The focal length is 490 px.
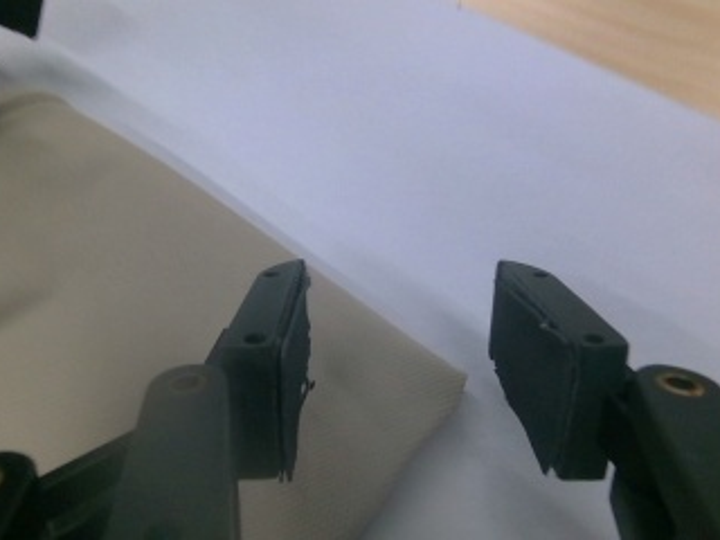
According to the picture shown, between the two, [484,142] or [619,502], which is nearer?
[619,502]

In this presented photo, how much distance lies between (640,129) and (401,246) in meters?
0.087

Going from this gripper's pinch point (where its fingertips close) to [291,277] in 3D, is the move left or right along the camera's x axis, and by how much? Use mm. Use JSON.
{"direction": "left", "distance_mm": 21}

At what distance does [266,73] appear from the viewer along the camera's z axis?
0.615ft

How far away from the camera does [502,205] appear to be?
0.147m

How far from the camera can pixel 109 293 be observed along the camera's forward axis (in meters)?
0.130

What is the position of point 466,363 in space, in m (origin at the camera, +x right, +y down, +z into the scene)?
(0.027, 0.023, 0.123)

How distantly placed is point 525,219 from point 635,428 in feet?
0.296

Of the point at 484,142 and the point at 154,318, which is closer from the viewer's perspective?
the point at 154,318

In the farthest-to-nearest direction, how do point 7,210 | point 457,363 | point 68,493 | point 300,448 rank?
1. point 7,210
2. point 457,363
3. point 300,448
4. point 68,493

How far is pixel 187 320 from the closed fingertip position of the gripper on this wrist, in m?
0.052

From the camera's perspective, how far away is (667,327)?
124mm

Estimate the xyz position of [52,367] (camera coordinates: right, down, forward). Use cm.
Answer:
(-7.3, 2.3, 11.5)

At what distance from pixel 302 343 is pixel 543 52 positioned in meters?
0.151

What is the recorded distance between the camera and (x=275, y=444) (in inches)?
2.80

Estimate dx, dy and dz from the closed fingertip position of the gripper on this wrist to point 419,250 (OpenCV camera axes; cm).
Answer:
(0.9, -1.2, 3.0)

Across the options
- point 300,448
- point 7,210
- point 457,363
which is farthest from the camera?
point 7,210

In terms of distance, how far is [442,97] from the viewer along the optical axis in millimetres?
172

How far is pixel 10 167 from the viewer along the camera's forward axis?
0.168 metres

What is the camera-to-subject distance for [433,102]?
0.561 ft

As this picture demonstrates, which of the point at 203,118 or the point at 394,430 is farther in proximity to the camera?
the point at 203,118

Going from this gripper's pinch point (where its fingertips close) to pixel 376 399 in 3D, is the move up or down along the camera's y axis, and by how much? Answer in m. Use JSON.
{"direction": "down", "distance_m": 0.020}

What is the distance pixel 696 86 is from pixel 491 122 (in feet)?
0.316

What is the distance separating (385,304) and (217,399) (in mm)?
77

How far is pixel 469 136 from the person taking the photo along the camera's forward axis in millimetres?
162

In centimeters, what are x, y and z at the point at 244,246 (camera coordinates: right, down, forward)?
(-3.3, -0.7, 13.8)

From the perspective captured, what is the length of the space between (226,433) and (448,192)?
113 mm
